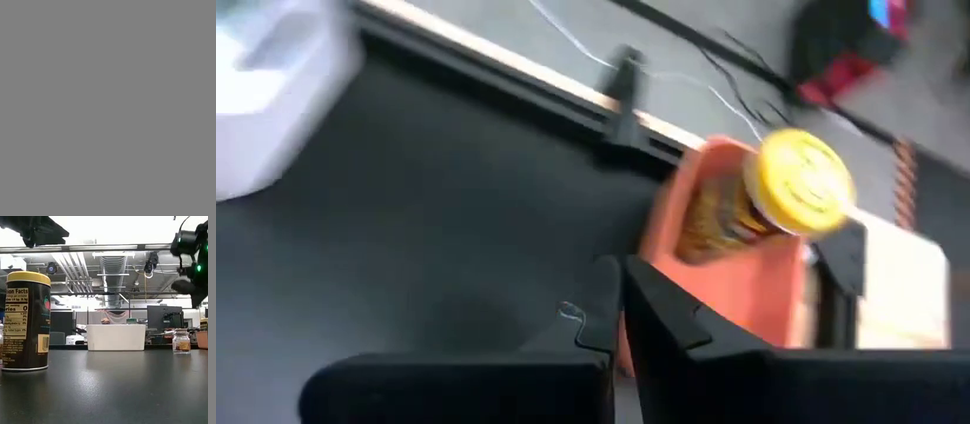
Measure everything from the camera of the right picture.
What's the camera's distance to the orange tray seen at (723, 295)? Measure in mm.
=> Around 256 mm.
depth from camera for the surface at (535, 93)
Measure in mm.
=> Around 256 mm.
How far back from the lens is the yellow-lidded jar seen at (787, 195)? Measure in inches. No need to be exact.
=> Around 7 in.
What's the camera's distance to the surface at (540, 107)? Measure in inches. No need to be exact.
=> Around 10 in.
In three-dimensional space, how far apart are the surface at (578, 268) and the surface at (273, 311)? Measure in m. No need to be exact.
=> Around 0.16 m.
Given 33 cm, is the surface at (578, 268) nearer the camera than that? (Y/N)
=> Y.
